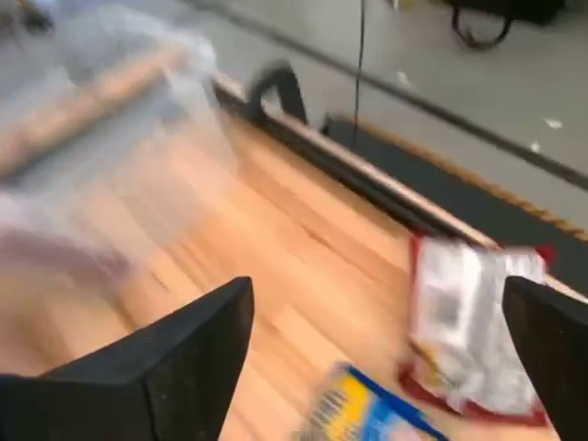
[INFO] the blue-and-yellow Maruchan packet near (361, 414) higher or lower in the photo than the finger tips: lower
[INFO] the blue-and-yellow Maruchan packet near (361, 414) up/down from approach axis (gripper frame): 6.4 inches down
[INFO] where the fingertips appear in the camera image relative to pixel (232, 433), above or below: above
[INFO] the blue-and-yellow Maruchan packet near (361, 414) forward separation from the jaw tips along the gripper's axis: 4.4 inches
